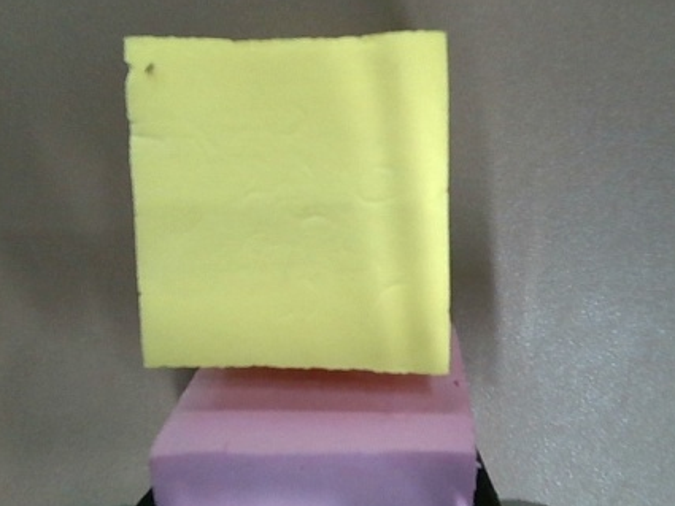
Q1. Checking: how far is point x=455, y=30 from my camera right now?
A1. 16 cm.

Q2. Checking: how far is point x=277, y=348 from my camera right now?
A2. 12 cm.

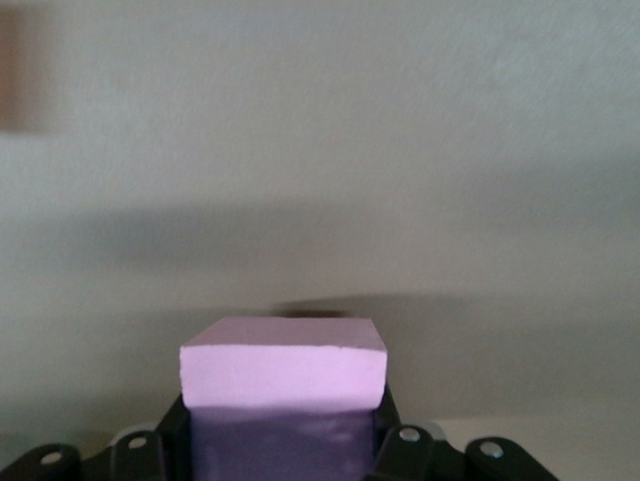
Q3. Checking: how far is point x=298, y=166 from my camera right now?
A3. 19 cm.

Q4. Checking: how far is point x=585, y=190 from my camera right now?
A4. 19 cm.

